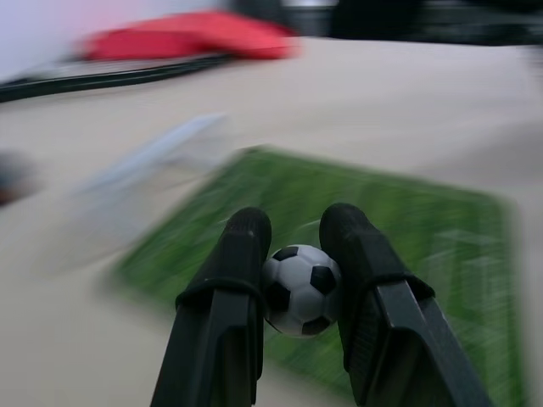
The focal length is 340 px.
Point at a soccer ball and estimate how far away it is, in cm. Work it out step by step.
Pixel: (301, 288)
Opposite edges: (302, 244), (302, 337)
Span in pixels = 337 − 244 = 93 px
True span ≈ 2.1 cm
Distance = focal length × true span ÷ span in pixels = 340 × 2.1 ÷ 93 = 7.7 cm
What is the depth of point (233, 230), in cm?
8.1
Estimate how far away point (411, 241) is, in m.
0.231
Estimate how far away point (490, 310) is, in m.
0.183
